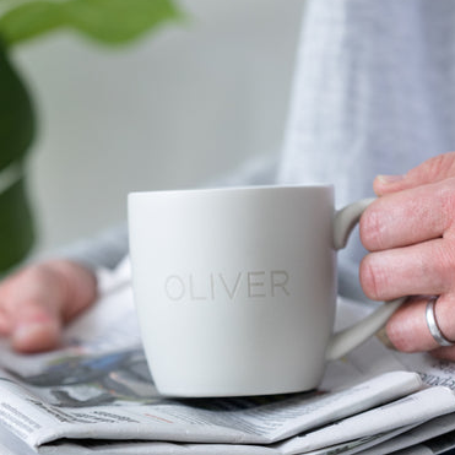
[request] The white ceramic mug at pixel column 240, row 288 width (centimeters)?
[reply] roughly 8.8 cm
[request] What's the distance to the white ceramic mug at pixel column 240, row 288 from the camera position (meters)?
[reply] Maybe 0.467 m.
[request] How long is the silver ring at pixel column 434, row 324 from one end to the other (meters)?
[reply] Approximately 0.021 m.
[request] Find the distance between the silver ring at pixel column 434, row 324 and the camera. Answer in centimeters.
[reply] 47.4 cm.
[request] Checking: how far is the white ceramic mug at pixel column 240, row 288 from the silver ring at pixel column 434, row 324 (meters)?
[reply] They're about 0.083 m apart.
